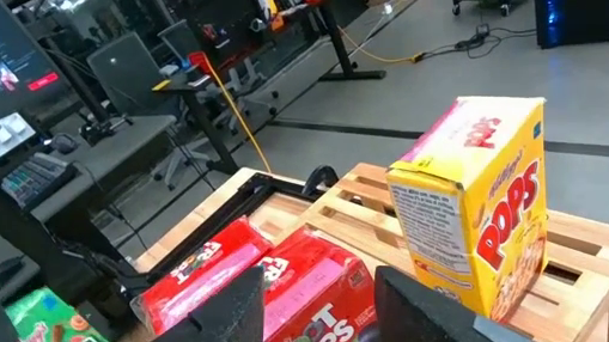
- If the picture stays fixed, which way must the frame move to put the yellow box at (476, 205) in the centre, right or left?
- Right.
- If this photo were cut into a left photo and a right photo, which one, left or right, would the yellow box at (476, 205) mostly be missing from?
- Left.
